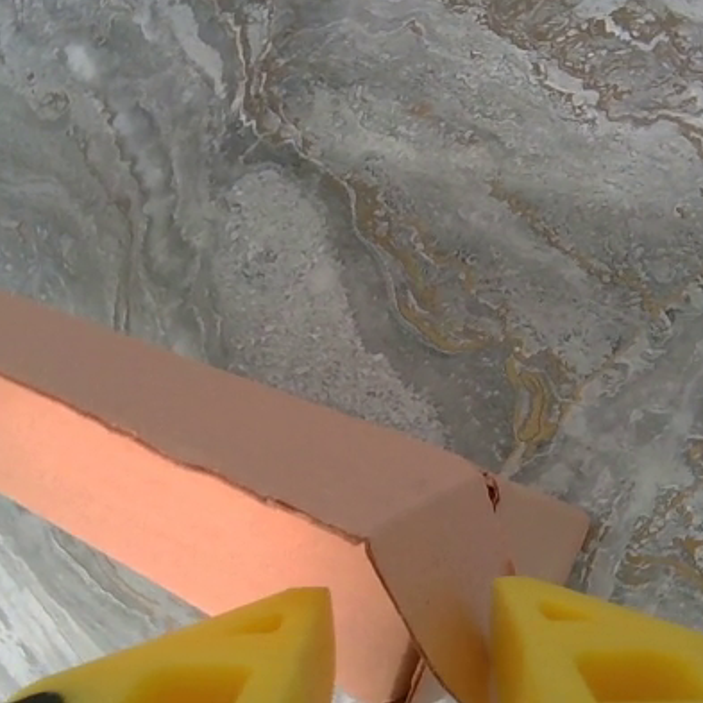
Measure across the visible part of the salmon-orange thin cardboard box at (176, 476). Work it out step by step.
Actual size ≈ 4.1 cm
Edges: (135, 570), (222, 372)
Apparent size = √((222 - 135)² + (570 - 372)²) = 216 px
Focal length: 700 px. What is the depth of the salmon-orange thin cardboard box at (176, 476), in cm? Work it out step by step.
Depth = focal length × actual size / apparent size = 700 × 4.1 / 216 = 13.3 cm
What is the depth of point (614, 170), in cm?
22.9
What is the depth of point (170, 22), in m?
0.33
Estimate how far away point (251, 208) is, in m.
0.28
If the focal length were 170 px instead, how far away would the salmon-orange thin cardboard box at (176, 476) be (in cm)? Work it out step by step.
Depth = focal length × actual size / apparent size = 170 × 4.1 / 216 = 3.2 cm
